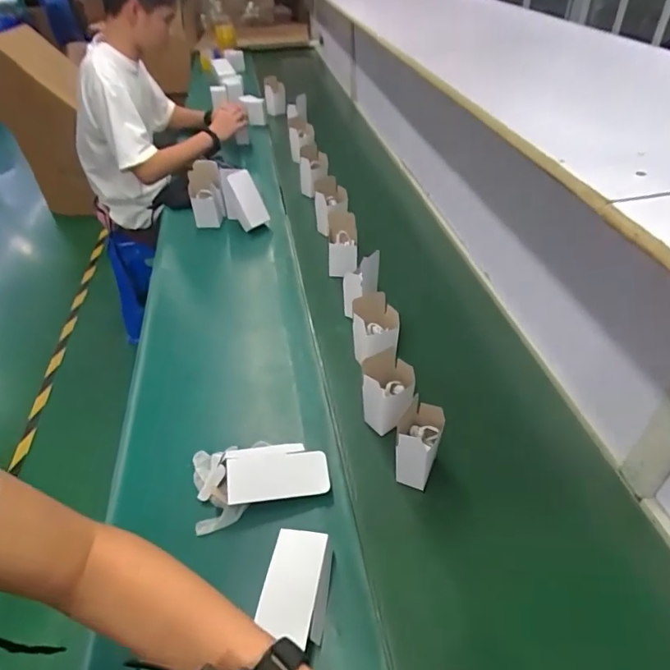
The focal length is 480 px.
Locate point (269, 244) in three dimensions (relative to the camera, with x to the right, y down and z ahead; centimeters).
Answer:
(-17.6, -24.4, 130.0)

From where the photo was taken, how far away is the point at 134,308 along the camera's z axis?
200.6 cm

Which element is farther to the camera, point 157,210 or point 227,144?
point 227,144

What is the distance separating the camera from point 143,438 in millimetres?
1145

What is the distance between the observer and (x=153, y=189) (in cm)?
182.3

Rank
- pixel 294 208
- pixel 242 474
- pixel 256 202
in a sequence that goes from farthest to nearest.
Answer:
pixel 294 208, pixel 256 202, pixel 242 474

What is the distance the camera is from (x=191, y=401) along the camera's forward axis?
1098 millimetres

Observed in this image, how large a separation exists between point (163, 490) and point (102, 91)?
3.967ft

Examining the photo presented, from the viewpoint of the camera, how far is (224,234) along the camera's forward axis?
136.3 cm

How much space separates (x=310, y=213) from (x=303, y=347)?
561 mm

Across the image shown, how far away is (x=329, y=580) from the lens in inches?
24.37

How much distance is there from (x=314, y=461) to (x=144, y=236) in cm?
145.6

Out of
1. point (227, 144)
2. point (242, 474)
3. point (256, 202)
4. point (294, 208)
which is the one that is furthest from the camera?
point (227, 144)

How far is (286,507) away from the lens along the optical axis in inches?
26.80

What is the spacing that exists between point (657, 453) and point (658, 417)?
0.054 m

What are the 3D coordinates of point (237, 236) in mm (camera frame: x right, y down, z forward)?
(-274, -276, 1358)

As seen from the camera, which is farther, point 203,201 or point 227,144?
point 227,144

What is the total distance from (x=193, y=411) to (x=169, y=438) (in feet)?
0.304

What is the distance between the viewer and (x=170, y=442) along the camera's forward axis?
43.84 inches

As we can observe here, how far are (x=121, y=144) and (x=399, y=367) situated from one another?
1.308 m

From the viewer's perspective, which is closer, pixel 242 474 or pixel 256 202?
pixel 242 474

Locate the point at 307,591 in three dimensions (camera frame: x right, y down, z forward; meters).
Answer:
(-0.033, 0.305, 0.573)

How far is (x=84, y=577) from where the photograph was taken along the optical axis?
358 millimetres
